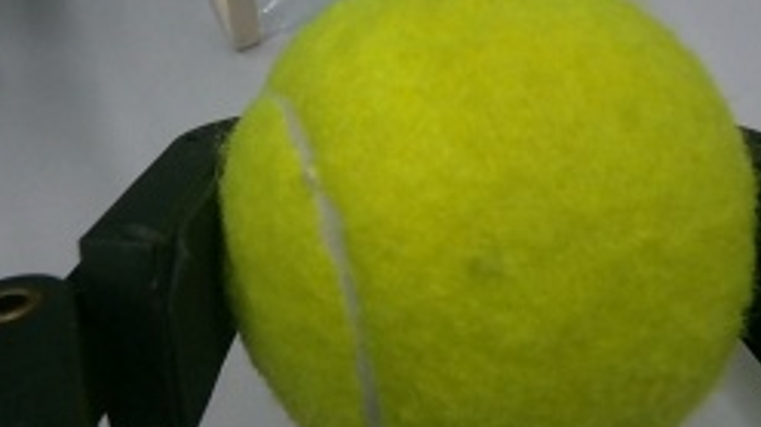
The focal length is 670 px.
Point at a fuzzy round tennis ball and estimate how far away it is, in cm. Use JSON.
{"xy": [492, 188], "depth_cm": 6.1}
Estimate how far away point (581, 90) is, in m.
0.065
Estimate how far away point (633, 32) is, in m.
0.071
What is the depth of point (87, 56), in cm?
23.6
